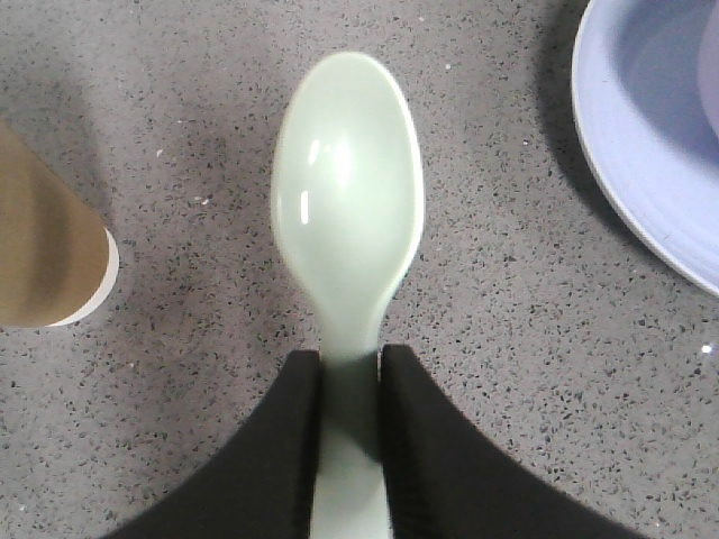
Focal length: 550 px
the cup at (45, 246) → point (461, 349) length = 7.1 inches
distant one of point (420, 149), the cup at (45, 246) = point (420, 149)
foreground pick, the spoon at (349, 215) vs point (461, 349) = the spoon at (349, 215)
